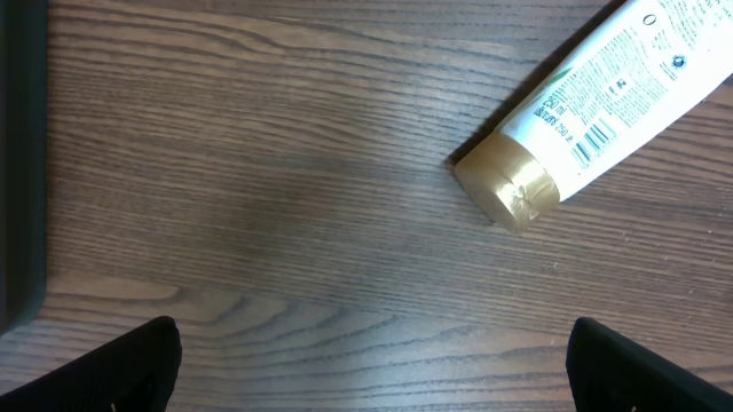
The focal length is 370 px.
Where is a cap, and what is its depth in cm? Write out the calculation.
Location: (505, 179)
Endpoints: (475, 147), (538, 216)
Size in pixels = sqrt((538 - 475)^2 + (216 - 147)^2) = 93 px
Physical size ≈ 4.6 cm
Depth = focal length * physical size / size in pixels = 370 * 4.6 / 93 = 18.3 cm
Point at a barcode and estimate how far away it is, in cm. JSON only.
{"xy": [589, 148], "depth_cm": 16.9}
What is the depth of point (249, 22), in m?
0.206
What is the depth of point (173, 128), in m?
0.217
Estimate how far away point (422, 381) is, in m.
0.239
